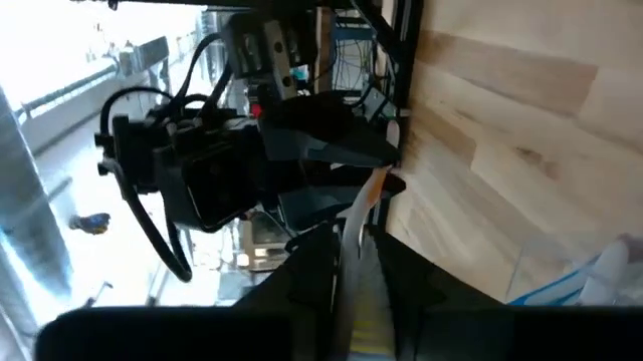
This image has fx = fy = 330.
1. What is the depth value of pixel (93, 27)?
Approximately 127.1 in.
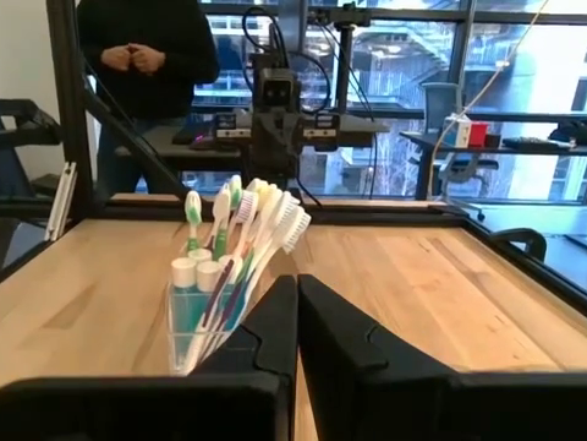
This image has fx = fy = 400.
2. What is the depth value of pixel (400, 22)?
Approximately 139.3 in.
